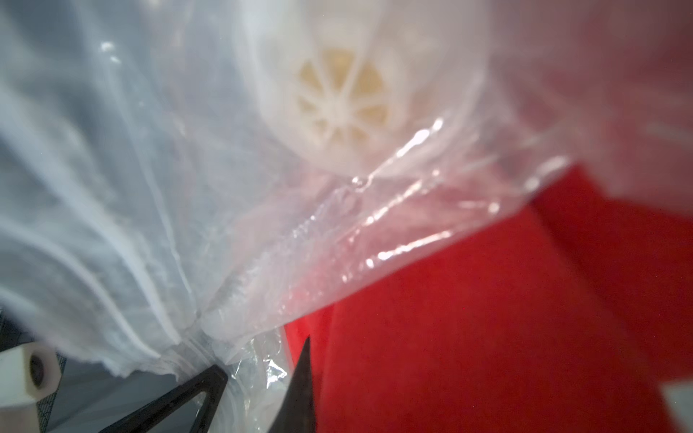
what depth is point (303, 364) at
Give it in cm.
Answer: 6.8 cm
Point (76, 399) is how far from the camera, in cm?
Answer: 38.3 cm
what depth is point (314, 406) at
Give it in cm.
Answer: 6.0 cm
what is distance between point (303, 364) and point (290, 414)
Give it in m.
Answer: 0.011 m
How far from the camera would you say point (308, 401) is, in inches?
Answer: 2.4 in
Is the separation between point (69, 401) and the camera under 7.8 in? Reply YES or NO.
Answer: NO
